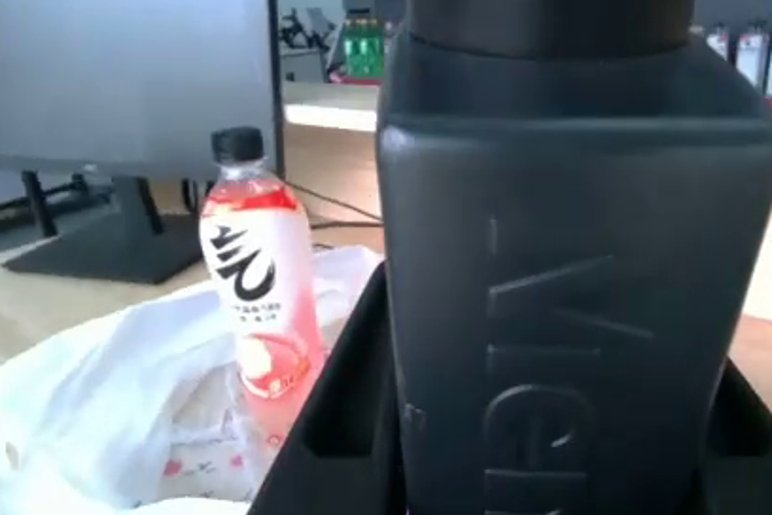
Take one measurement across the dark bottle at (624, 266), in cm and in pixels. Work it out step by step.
Physical size ≈ 3.5 cm
Endpoints: (388, 266), (752, 266)
Size in the image = 752 - 388 = 364 px
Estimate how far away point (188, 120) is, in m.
0.69
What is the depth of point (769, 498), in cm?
7.5
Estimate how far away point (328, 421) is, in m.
0.09
